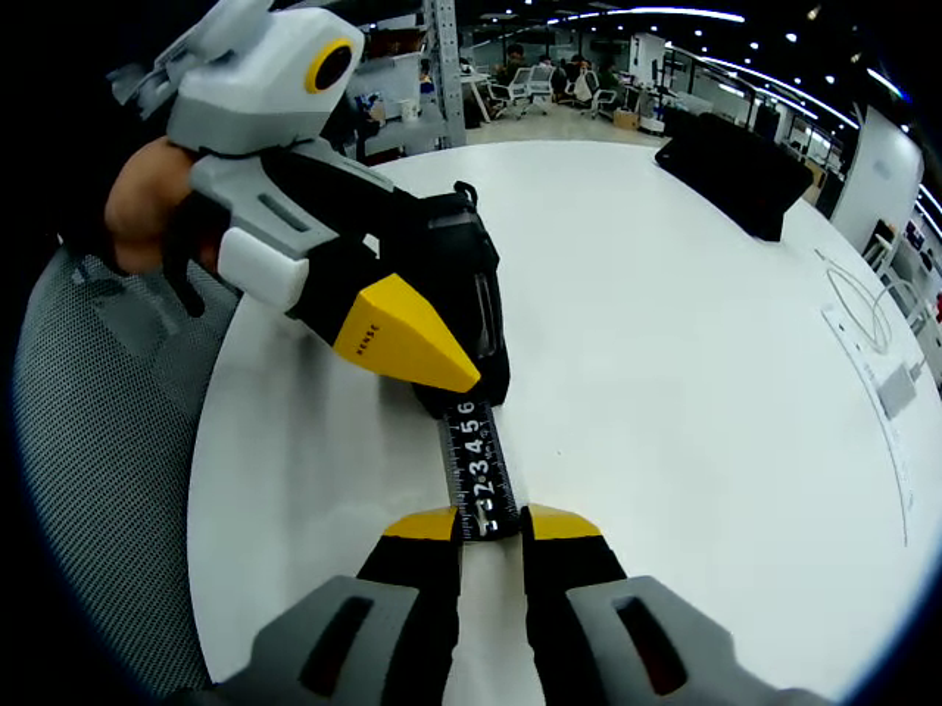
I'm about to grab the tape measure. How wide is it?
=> about 2.3 centimetres
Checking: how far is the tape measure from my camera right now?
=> about 11.7 centimetres
